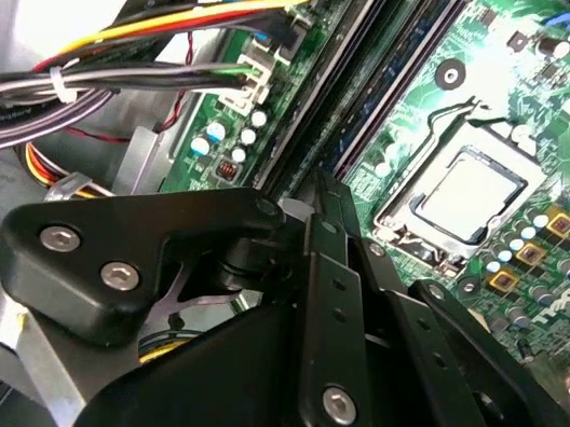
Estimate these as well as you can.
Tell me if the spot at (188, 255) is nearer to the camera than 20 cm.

Yes

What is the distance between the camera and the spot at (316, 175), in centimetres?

Roughly 16.6 cm

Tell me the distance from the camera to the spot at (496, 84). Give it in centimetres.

Roughly 16.8 cm

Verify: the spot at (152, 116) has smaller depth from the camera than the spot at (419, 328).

No

